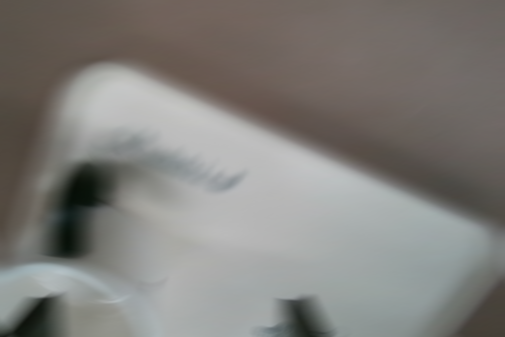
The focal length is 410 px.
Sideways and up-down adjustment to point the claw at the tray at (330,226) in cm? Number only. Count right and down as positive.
9.8, -1.4
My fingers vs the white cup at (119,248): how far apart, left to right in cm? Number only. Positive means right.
-3.1
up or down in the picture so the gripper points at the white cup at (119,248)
up
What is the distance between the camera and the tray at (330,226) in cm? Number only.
26.8
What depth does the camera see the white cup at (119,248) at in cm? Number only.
21.5
